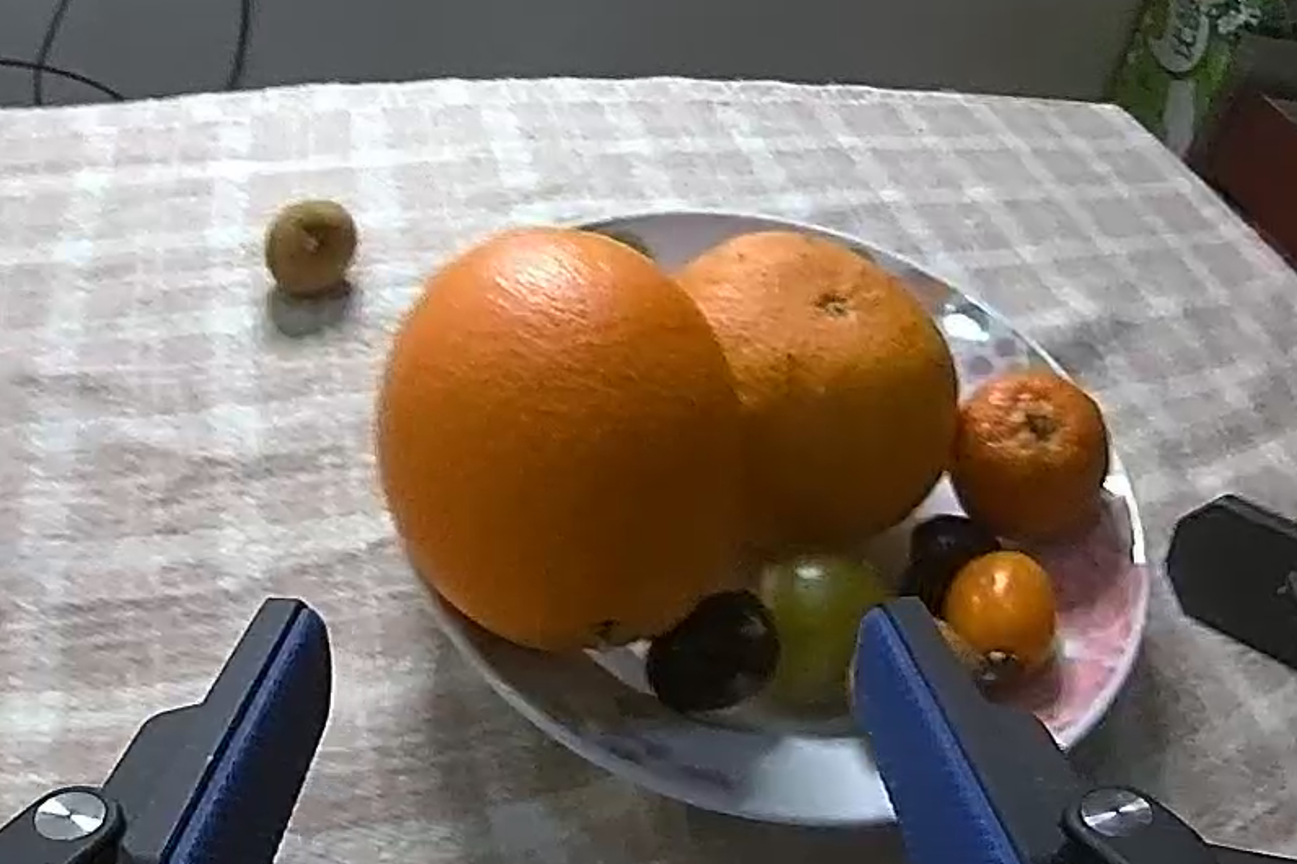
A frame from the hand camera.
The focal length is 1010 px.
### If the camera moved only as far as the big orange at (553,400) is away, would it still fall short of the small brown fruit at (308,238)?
yes

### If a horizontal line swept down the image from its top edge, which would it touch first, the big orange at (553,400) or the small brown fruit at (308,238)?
the small brown fruit

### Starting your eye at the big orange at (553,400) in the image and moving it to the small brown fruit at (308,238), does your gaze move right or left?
left

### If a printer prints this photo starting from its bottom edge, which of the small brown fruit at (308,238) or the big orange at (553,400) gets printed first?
the big orange

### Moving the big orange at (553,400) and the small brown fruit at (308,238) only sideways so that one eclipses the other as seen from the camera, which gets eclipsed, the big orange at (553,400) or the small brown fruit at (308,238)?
the small brown fruit

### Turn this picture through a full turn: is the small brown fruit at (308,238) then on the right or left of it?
left

